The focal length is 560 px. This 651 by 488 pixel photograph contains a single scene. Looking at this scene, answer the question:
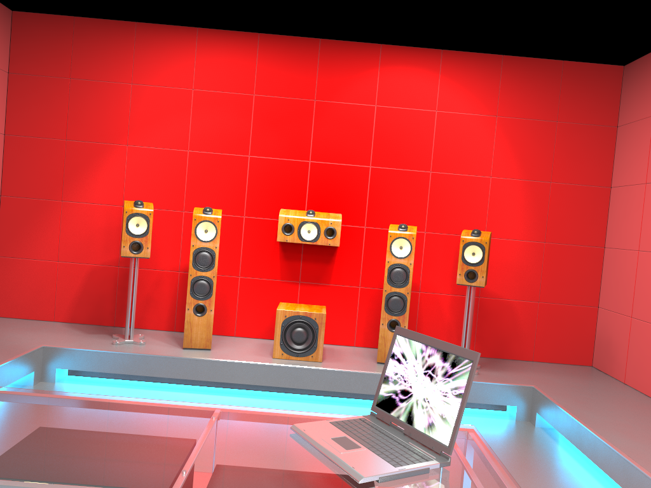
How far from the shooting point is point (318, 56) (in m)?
4.60

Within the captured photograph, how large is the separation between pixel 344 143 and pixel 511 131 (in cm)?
137

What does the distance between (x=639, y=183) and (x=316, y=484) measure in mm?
3969

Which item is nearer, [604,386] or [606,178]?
[604,386]

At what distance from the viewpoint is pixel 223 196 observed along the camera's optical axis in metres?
4.64

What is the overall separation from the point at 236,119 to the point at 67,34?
1.53m

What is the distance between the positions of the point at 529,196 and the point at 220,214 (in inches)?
99.3

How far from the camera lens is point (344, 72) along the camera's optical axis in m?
4.60

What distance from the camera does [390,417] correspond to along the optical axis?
1.59 m

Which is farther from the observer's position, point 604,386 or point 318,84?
point 318,84

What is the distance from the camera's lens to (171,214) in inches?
183

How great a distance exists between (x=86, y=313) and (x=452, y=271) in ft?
10.0

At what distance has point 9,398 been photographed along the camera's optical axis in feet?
5.26

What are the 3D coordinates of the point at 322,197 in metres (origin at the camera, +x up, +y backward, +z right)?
(0.38, -4.64, -0.02)

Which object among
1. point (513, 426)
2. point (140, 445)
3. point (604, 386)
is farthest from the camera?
point (604, 386)

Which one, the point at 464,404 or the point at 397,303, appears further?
the point at 397,303

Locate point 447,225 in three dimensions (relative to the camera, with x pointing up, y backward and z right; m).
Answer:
(0.16, -4.66, 1.01)

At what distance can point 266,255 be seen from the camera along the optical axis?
4.66 meters

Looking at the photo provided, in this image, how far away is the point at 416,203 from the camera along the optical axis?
15.3 feet

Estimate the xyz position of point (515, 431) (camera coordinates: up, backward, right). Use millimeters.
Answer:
(-1234, -3704, 1247)

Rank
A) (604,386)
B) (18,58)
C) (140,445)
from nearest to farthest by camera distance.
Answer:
(140,445) < (604,386) < (18,58)

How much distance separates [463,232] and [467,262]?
0.24m

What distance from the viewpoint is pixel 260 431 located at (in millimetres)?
1523
